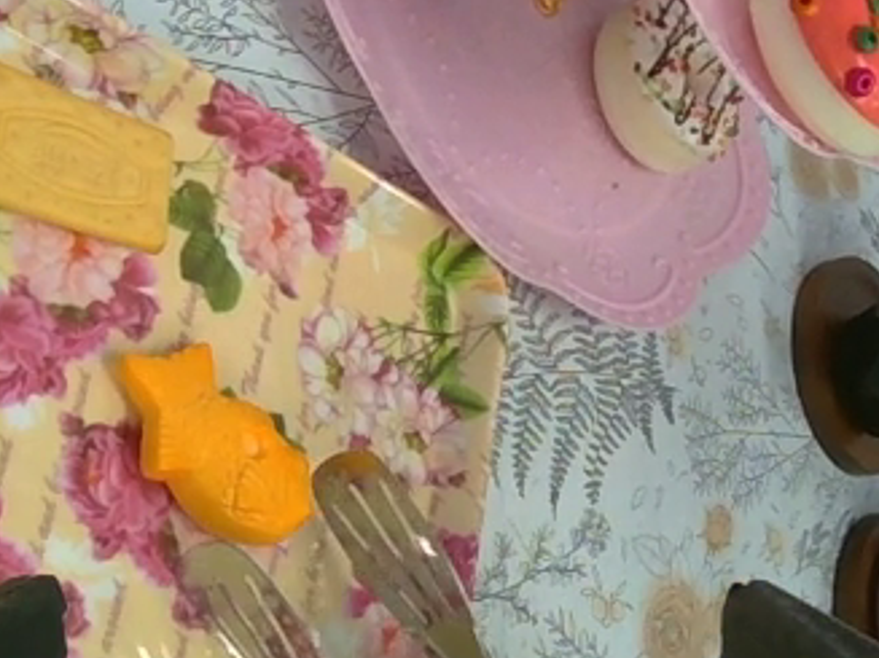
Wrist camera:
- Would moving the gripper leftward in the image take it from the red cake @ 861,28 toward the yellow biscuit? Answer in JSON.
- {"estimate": "yes"}
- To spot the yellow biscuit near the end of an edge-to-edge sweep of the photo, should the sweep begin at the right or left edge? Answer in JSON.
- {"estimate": "right"}
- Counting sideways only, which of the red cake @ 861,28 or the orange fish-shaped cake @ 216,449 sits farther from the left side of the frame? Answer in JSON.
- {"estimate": "the red cake"}
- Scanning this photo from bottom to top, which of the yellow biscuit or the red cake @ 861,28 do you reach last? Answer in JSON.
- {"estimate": "the red cake"}
